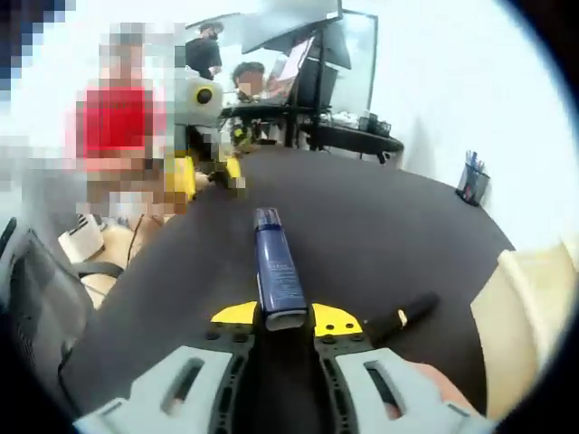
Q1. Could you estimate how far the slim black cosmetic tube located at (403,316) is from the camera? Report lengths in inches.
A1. 4.4 inches

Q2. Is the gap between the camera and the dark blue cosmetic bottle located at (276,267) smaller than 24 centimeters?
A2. yep

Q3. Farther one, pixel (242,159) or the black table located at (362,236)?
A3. pixel (242,159)

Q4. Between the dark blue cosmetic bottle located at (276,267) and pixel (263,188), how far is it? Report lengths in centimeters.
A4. 18.6 centimeters

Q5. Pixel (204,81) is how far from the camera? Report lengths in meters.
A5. 0.173 meters

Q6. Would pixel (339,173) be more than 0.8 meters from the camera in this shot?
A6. nope

